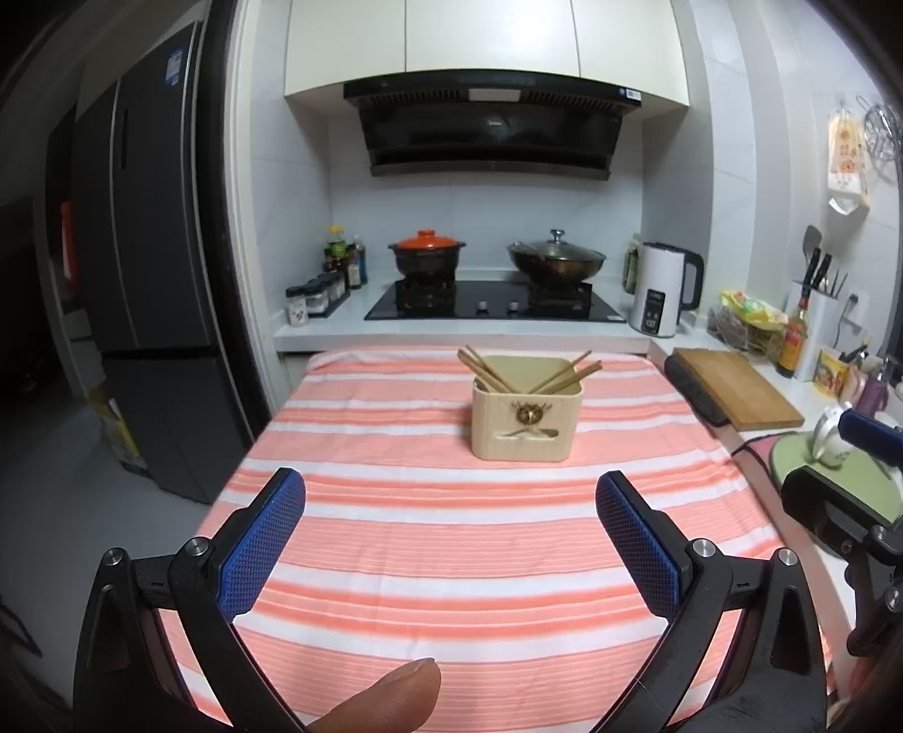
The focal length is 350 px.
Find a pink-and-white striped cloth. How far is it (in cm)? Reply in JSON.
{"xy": [421, 548], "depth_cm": 38.9}
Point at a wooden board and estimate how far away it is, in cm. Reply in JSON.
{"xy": [738, 395], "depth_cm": 50.7}
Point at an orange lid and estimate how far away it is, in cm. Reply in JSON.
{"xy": [424, 240], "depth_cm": 101.9}
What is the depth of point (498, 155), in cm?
104.1
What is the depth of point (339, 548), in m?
0.384
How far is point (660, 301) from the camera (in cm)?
76.7
